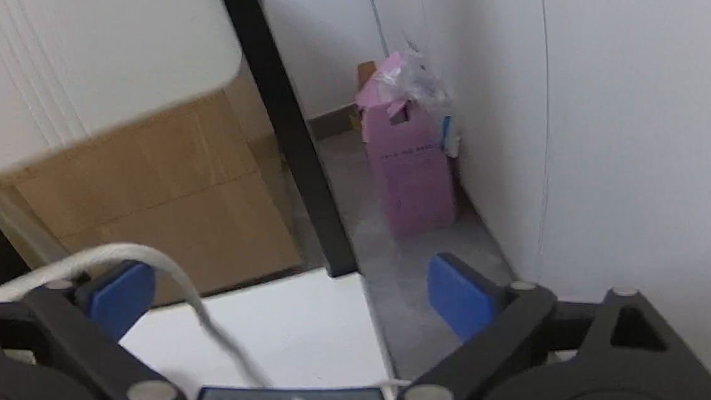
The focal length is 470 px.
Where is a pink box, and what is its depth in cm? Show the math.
Position in the image: (412, 172)
Endpoints: (374, 175), (445, 156)
Size in the image = √((445 - 374)² + (175 - 156)²) = 73 px
Physical size ≈ 13.2 cm
Distance from the camera = focal length · physical size / size in the image = 470 · 13.2 / 73 = 85.0 cm
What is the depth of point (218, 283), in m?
0.895
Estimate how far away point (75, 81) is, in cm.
31.6
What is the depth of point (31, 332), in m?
0.078
